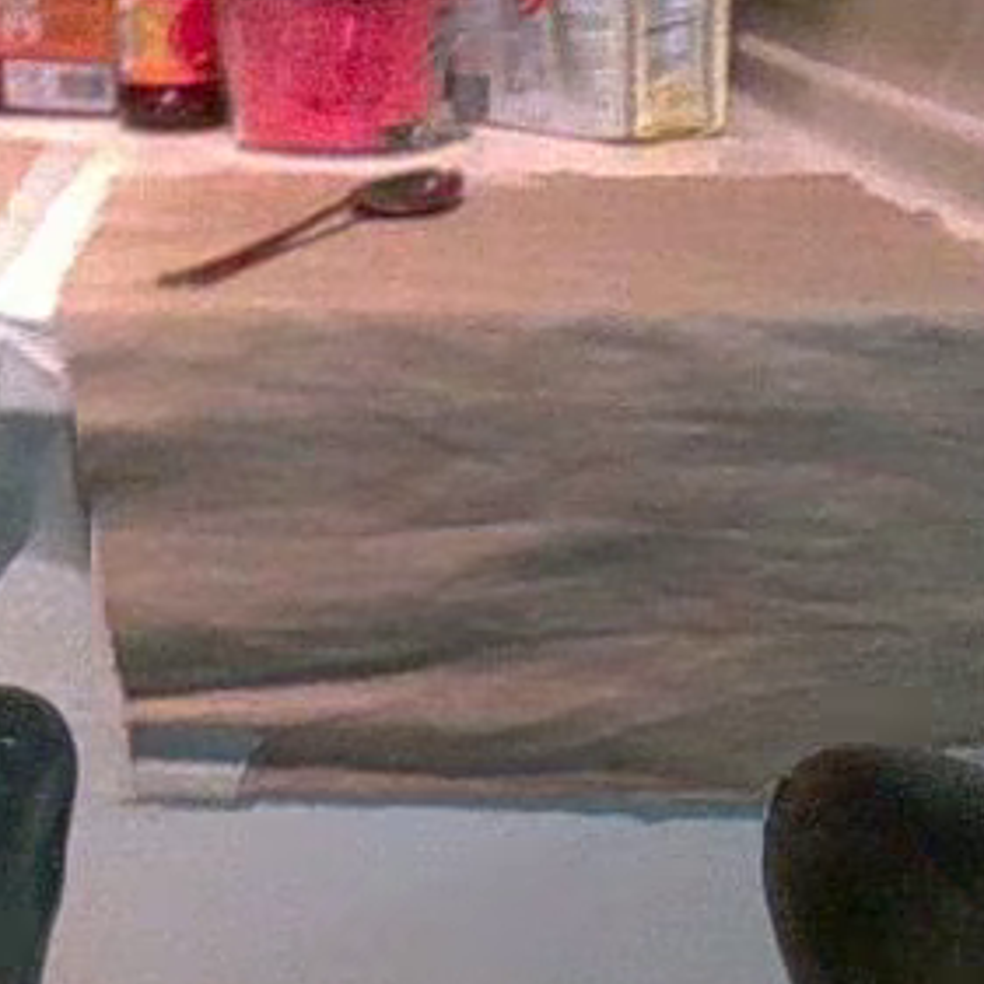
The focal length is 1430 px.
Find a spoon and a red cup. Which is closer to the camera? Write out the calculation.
Spoon: at (323, 208), depth: about 56.2 cm
Red cup: at (330, 50), depth: about 66.3 cm
Depths: 56.2 < 66.3
Closer to the camera: spoon
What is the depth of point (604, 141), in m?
0.74
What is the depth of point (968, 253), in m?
0.50
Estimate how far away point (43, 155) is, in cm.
67.6
